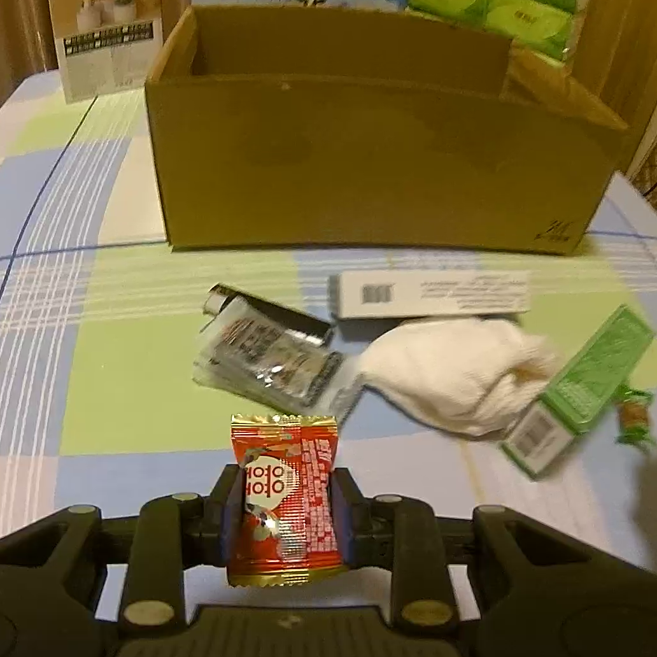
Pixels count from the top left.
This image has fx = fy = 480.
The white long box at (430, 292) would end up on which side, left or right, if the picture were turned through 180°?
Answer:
left
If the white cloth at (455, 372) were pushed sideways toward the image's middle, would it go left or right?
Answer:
left
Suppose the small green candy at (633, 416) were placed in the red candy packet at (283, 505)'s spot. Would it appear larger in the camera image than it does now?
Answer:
yes
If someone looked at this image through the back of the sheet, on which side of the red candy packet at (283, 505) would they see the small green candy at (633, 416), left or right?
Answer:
left
